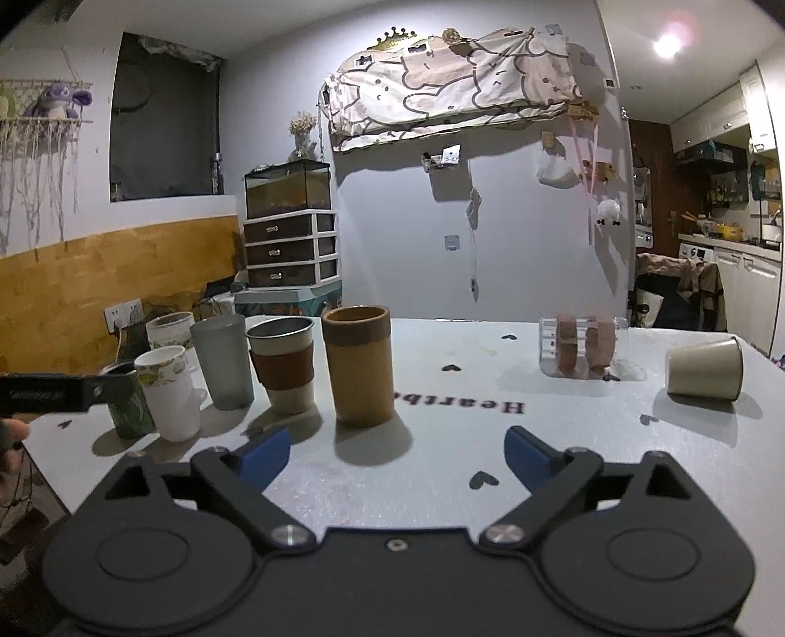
Actual length of the brown cup at pixel (361, 365), please. (in cm)
=> about 13.6 centimeters
how wide would u say the brown cup at pixel (361, 365) is
(in cm)
=> about 6.8 centimeters
How far off is the beige paper cup at pixel (704, 369) from whoever took this picture in cm?
=> about 32.8 centimeters
